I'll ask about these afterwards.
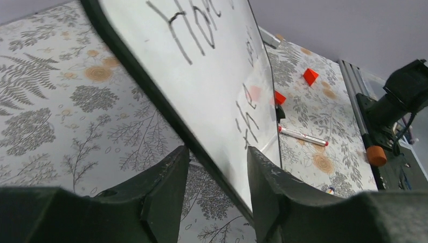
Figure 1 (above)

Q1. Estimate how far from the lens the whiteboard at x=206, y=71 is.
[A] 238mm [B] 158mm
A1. [B] 158mm

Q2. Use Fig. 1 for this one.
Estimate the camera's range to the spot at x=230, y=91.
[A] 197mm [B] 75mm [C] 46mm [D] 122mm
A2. [A] 197mm

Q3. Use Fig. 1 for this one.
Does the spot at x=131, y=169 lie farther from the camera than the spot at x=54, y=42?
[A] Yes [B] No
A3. [B] No

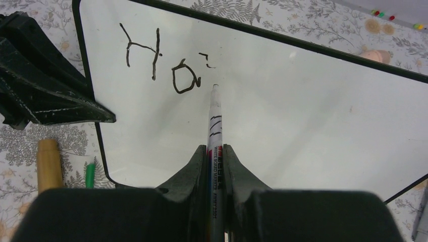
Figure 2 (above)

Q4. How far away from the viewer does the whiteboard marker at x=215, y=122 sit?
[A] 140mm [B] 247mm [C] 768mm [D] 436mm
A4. [A] 140mm

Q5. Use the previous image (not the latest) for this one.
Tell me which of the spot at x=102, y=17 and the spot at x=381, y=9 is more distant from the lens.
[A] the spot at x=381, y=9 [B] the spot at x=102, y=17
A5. [A] the spot at x=381, y=9

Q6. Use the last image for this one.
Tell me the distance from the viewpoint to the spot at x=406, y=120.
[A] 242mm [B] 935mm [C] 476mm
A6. [A] 242mm

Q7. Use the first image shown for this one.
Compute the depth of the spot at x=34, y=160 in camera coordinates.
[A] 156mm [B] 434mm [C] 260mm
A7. [C] 260mm

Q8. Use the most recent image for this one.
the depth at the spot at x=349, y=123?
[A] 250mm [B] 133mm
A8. [A] 250mm

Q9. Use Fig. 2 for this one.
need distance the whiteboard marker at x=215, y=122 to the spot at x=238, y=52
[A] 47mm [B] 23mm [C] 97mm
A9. [C] 97mm

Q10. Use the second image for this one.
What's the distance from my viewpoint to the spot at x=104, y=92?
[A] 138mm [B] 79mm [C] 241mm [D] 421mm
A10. [C] 241mm

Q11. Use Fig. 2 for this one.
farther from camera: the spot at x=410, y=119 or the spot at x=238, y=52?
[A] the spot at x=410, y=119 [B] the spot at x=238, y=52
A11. [A] the spot at x=410, y=119

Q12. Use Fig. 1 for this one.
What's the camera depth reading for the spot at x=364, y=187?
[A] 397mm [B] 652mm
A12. [A] 397mm

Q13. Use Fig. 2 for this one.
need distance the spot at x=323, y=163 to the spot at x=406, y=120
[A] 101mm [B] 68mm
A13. [A] 101mm

